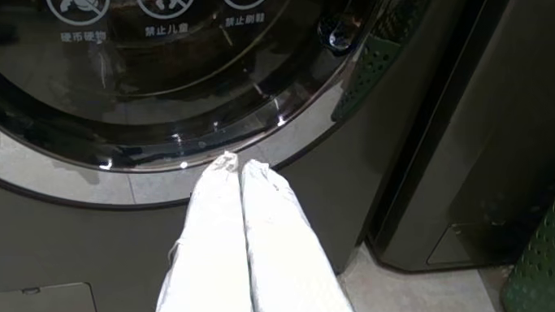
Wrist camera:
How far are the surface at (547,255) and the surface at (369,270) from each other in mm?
281mm.
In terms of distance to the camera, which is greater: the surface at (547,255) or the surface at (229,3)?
The surface at (547,255).
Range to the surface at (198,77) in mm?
541mm.
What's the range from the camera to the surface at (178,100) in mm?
551mm.
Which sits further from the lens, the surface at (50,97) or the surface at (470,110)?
The surface at (470,110).
